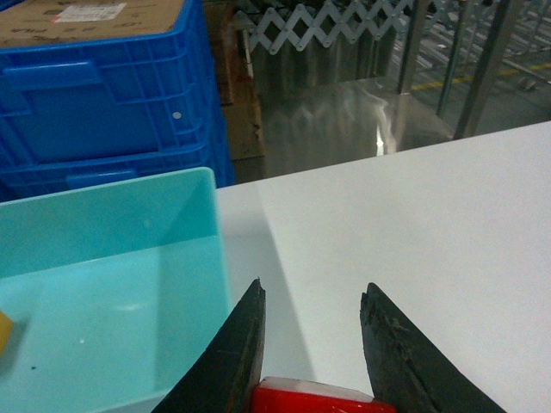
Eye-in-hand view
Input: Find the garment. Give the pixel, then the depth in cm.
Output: This photo doesn't show any garment.
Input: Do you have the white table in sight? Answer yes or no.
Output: Yes.
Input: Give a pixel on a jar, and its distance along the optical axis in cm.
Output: There isn't a jar in this view.
